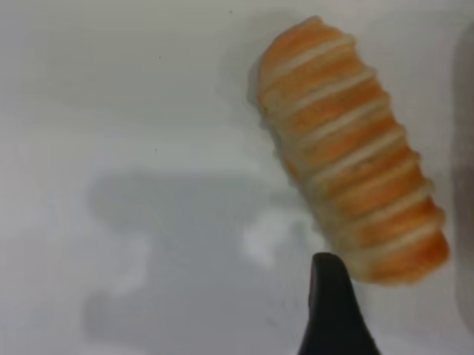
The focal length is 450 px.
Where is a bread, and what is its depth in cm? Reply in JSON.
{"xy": [351, 147], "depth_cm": 22.5}
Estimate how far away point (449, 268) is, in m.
0.268
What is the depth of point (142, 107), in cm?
25.2
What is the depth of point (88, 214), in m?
0.242
